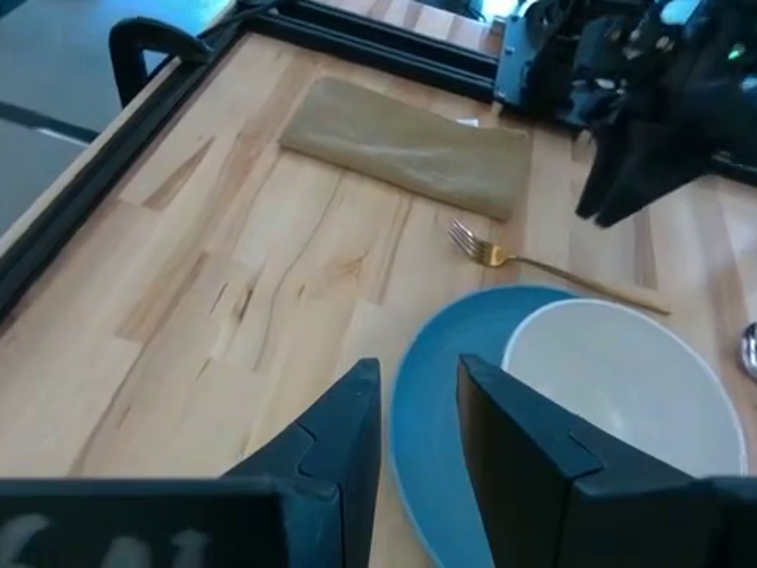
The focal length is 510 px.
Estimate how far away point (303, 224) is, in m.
0.444
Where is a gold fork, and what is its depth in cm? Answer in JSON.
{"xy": [484, 251], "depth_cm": 46.1}
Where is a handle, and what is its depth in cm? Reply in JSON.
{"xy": [596, 286], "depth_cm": 46.1}
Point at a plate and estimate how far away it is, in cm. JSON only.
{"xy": [470, 328], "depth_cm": 38.6}
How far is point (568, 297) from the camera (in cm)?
40.7
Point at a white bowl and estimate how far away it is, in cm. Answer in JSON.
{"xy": [601, 360], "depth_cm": 34.7}
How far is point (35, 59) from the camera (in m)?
1.763
